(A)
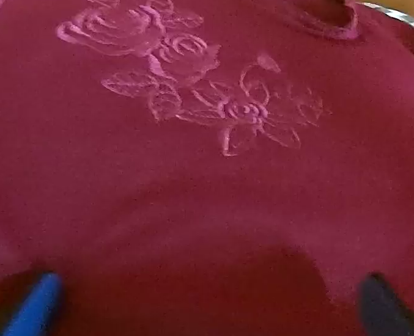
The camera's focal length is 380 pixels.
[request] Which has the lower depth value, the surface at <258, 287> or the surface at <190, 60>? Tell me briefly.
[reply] Pretty sure it's the surface at <258, 287>.
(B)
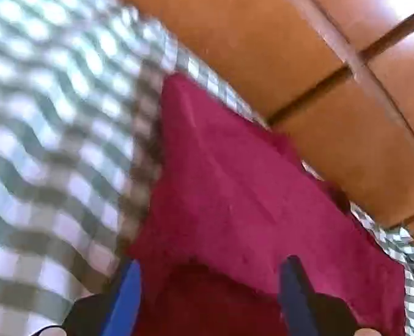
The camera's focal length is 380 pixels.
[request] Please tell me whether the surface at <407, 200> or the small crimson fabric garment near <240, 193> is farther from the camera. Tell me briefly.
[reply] That would be the surface at <407, 200>.
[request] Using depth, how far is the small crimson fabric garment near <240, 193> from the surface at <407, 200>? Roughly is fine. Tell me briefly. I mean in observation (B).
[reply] Straight line: 52 cm.
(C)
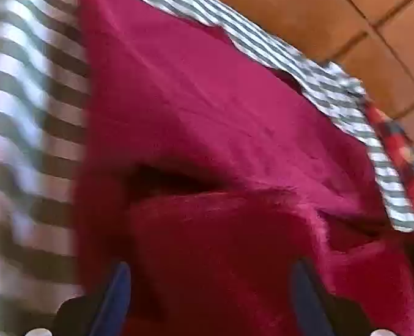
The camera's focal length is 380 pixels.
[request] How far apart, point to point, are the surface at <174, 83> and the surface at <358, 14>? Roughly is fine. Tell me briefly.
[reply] Approximately 59 cm.
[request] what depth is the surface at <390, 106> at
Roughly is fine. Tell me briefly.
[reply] I'd say 97 cm.
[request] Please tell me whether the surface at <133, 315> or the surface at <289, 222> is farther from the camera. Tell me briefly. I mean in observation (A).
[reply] That's the surface at <289, 222>.
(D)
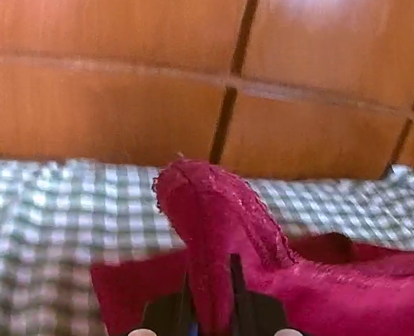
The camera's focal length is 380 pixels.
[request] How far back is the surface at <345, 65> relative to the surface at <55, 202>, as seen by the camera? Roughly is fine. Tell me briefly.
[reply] My estimate is 17 cm.
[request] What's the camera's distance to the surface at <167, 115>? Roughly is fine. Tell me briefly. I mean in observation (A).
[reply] About 16 cm from the camera.
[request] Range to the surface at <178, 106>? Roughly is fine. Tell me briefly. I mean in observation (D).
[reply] Approximately 55 cm.
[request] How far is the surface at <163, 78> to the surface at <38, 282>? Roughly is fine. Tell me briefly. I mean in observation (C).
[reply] It comes to 15 cm.
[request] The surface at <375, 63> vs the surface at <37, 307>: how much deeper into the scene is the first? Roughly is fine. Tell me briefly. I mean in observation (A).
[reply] Approximately 15 cm.
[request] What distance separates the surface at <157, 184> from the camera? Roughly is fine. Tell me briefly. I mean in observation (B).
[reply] I'd say 25 cm.
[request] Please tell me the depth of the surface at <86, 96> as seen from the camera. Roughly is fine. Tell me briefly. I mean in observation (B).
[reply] Close to 26 cm.
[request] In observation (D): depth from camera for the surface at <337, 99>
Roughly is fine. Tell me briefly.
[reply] It's 61 cm away.
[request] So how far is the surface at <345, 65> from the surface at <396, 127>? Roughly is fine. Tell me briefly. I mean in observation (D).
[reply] Somewhere around 19 cm.
